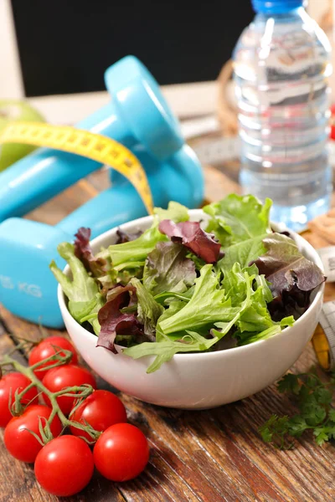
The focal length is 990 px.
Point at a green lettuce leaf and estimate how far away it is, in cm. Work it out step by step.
Position in the image: (168, 349)
Endpoints: (124, 353), (216, 340)
Apparent size = sqrt((216 - 124)^2 + (353 - 340)^2) = 93 px
Physical size ≈ 4.7 cm
Depth = focal length * physical size / apparent size = 990 * 4.7 / 93 = 50.0 cm
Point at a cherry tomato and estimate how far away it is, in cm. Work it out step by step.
Position in the image: (64, 466)
Endpoints: (48, 492), (81, 439)
Apparent size = sqrt((81 - 48)^2 + (492 - 439)^2) = 62 px
Physical size ≈ 3.2 cm
Depth = focal length * physical size / apparent size = 990 * 3.2 / 62 = 51.1 cm
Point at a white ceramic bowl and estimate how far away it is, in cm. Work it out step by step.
Position in the image: (198, 367)
Endpoints: (83, 357), (301, 350)
Apparent size = sqrt((301 - 83)^2 + (357 - 350)^2) = 218 px
Physical size ≈ 11.4 cm
Depth = focal length * physical size / apparent size = 990 * 11.4 / 218 = 51.8 cm
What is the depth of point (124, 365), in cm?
51.5
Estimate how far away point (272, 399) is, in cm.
56.9
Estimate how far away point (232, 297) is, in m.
0.522
